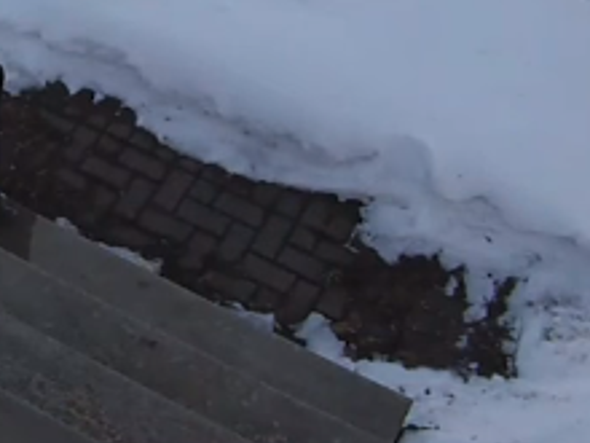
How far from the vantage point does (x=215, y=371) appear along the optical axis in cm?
495

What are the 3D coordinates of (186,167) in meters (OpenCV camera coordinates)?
(-0.60, -0.30, 6.70)

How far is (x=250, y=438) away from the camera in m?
4.68

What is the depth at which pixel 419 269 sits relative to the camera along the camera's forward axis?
6527 millimetres

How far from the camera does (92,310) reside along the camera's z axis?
5.04 meters

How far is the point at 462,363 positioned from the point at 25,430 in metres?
2.77

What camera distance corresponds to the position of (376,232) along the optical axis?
6.61 metres

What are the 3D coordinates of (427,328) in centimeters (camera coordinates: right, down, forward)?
(63, 54, 631)

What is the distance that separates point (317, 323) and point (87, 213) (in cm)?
134

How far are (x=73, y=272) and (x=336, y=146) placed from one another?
6.03ft

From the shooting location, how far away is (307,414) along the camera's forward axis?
488 cm

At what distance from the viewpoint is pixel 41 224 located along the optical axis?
5727mm

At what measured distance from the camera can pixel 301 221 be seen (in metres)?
6.61

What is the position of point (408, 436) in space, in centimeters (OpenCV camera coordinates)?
(49, 96, 566)

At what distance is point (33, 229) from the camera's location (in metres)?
5.62
